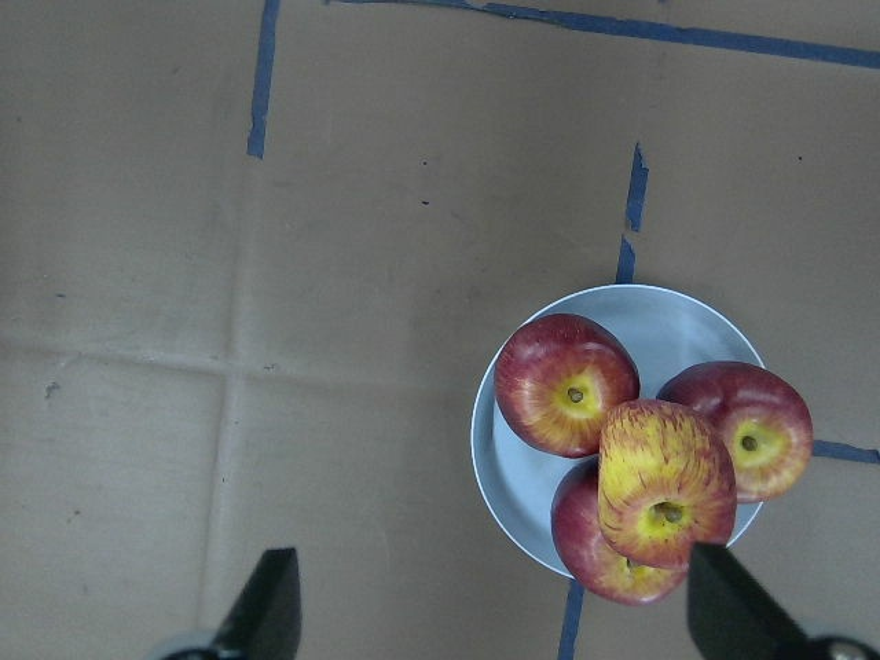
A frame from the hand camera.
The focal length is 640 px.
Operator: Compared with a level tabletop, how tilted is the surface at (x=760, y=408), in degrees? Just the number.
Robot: 6
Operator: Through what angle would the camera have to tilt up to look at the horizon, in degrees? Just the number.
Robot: 85
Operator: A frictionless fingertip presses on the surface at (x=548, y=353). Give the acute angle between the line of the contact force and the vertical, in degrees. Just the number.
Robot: 31
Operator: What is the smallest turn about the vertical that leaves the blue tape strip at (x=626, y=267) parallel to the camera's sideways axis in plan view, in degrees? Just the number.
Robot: 82
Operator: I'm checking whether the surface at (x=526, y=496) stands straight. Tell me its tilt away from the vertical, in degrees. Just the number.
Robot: 82
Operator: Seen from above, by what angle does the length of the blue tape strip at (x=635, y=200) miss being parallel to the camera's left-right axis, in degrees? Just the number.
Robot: 83
